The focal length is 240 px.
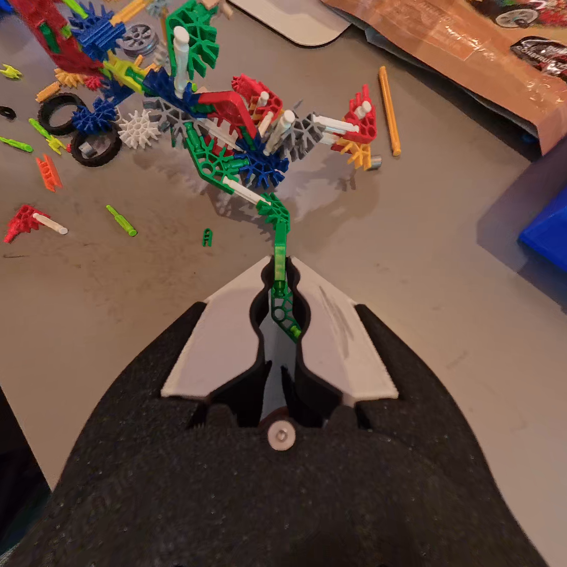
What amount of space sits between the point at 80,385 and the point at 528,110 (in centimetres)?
37.8

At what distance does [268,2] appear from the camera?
23.7cm

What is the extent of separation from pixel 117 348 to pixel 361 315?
7.14 inches

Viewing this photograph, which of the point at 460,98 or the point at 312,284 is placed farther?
the point at 460,98

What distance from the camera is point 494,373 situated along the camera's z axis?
0.151 metres

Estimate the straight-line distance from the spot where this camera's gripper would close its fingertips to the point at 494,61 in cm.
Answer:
22.0

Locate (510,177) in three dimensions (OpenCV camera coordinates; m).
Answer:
(0.170, -0.080, 0.178)

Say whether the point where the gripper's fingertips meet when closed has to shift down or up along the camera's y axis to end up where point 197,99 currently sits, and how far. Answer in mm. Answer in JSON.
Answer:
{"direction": "up", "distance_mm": 83}

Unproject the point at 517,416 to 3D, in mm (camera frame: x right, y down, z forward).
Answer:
(143, 81, 145)

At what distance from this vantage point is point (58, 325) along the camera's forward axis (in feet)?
0.614

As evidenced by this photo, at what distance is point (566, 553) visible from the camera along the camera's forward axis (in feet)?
0.423

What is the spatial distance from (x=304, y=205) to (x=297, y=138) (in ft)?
0.187

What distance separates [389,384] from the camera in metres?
0.066

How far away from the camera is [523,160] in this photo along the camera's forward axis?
180 millimetres

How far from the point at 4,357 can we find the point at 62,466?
9.7 centimetres

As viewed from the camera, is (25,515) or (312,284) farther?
(25,515)

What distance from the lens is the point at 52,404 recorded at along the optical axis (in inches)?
6.84

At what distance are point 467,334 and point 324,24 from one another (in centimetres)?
29.8

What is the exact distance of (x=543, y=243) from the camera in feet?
0.446

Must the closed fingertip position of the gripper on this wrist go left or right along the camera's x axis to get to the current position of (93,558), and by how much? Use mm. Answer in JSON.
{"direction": "left", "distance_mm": 30}

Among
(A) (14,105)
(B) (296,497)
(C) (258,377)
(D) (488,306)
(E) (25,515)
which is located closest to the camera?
(B) (296,497)

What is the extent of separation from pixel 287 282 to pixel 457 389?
13.0 cm

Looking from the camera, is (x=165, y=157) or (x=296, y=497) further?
(x=165, y=157)

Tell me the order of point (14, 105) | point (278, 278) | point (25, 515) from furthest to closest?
point (25, 515) → point (14, 105) → point (278, 278)

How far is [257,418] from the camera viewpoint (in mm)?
159

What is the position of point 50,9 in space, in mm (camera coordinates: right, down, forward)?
(-108, -127, 110)

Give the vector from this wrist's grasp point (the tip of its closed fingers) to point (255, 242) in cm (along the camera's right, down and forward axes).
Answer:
(-2.3, -1.8, 3.5)
